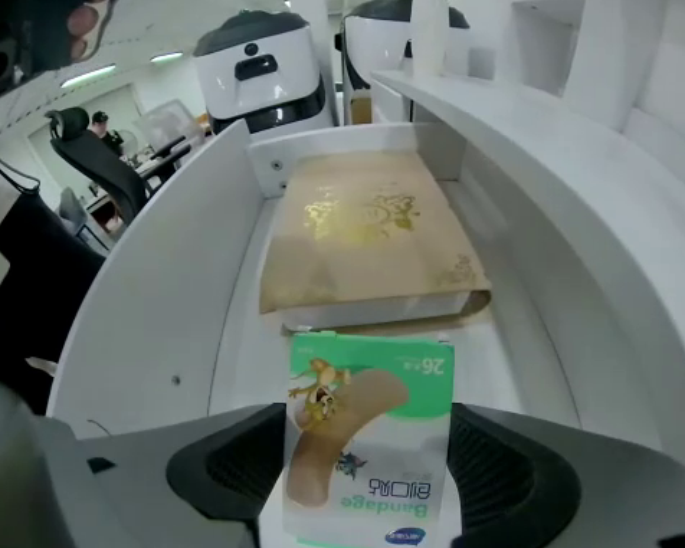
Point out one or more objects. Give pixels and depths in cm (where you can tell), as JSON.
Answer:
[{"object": "open white drawer", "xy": [160, 304]}, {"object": "gold book", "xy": [367, 238], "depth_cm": 16.5}]

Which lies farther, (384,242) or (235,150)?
(235,150)

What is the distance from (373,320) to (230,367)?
4.75 inches

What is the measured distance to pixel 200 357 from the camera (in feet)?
0.49

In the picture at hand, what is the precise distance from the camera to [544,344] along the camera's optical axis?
12.7 cm

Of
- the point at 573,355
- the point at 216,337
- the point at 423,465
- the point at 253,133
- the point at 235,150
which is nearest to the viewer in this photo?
the point at 423,465

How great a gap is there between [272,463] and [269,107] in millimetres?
988

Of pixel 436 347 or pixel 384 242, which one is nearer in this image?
pixel 436 347

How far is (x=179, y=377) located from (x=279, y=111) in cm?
93.9

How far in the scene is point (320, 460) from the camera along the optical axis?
7.0 cm

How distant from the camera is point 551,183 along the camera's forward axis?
2.17 inches

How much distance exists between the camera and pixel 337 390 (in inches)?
3.15

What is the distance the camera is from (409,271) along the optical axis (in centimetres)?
14.2

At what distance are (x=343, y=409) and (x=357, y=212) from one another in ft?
0.51

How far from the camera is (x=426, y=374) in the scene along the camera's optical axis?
7.6 centimetres

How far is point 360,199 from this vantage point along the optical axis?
0.651 ft

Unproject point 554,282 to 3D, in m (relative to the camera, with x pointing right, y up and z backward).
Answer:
(0.168, -0.003, -0.126)

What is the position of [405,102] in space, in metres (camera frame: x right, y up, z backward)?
(0.074, 0.227, -0.243)
